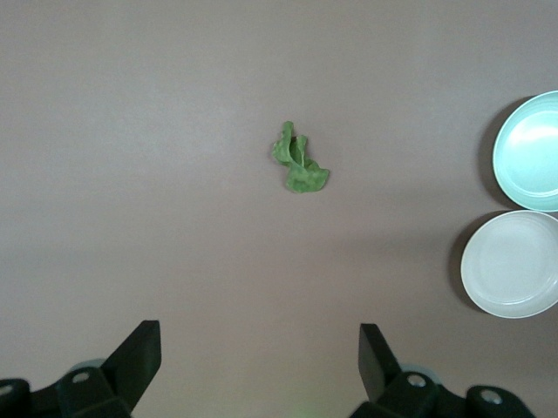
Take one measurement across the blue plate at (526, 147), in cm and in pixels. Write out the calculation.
Real size: about 17.3 cm
Edge pixels: (525, 103), (525, 207)
Apparent size = 207 - 103 = 104 px
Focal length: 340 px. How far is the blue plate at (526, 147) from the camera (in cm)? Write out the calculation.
Distance from the camera = focal length * real size / apparent size = 340 * 17.3 / 104 = 56.6 cm
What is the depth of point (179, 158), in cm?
60.5
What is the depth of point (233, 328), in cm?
65.6
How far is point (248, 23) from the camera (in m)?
0.562
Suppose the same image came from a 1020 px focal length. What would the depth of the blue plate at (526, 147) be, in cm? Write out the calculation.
Distance from the camera = focal length * real size / apparent size = 1020 * 17.3 / 104 = 169.7 cm
